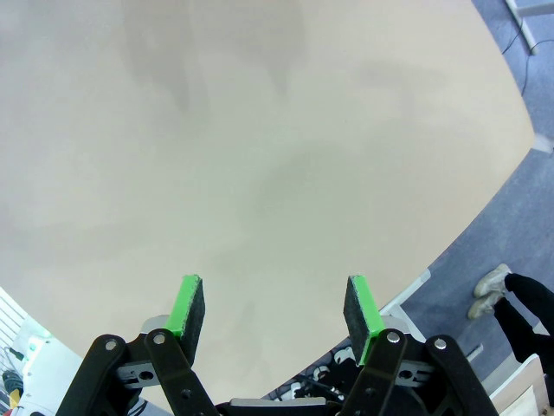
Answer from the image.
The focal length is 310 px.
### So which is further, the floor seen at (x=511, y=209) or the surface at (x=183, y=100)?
The floor seen at (x=511, y=209).

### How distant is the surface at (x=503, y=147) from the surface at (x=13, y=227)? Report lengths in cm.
About 54.1 cm.

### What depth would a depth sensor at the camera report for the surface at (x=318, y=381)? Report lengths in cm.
About 132.2 cm.

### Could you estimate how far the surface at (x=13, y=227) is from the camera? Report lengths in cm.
About 23.5 cm.

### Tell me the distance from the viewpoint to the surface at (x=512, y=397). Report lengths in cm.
About 72.2 cm.

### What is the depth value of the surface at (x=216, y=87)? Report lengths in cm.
About 23.3 cm.

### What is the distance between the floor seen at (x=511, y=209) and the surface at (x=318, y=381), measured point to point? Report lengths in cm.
About 136.6 cm.

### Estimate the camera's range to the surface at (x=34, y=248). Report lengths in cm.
About 24.5 cm.

